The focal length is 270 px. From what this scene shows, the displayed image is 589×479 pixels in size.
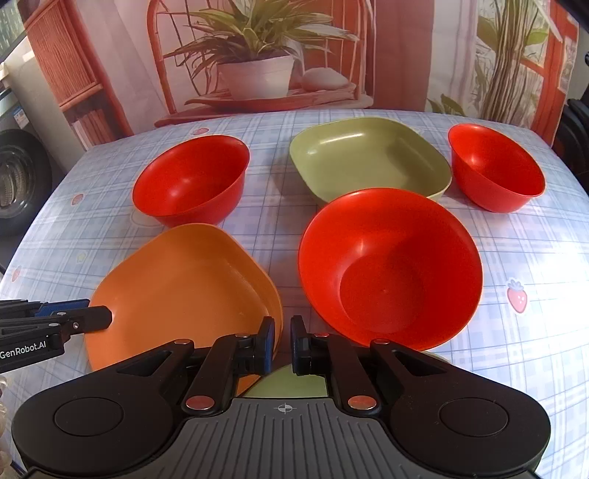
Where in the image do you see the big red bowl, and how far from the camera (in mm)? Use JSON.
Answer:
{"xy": [390, 269], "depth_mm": 203}

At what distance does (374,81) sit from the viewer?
43.4cm

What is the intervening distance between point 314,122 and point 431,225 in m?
0.25

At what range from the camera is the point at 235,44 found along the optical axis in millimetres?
382

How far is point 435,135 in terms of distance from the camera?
1.012 feet

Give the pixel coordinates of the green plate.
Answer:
(291,383)

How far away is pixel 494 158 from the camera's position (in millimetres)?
237

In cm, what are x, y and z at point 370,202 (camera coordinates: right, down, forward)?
(6.5, -4.1, 19.4)

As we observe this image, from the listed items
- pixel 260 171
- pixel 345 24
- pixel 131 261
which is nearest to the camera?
pixel 131 261

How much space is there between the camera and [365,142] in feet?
0.95

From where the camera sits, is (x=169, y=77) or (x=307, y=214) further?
(x=169, y=77)

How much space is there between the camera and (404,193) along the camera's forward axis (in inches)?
7.29

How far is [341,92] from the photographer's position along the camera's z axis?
18.09 inches

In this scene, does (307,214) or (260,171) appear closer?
(307,214)

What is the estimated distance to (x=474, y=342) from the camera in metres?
0.16

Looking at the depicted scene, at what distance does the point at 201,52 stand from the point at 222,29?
6.4cm

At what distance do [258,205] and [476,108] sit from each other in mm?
534

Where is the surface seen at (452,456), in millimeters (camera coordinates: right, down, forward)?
(32, 38, 34)

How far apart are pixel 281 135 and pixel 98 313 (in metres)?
0.30
